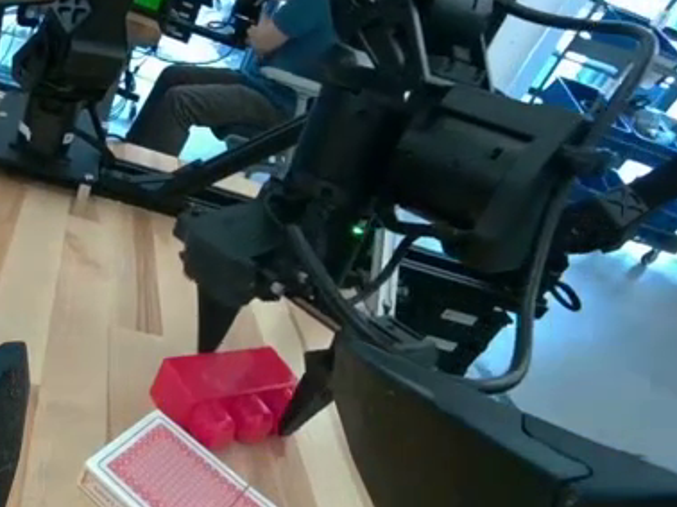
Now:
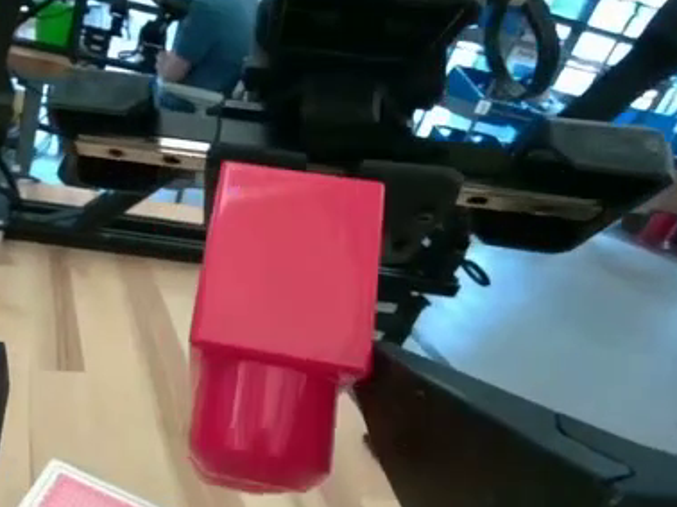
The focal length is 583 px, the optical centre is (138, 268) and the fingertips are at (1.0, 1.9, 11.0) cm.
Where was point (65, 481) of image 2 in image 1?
[162, 431]
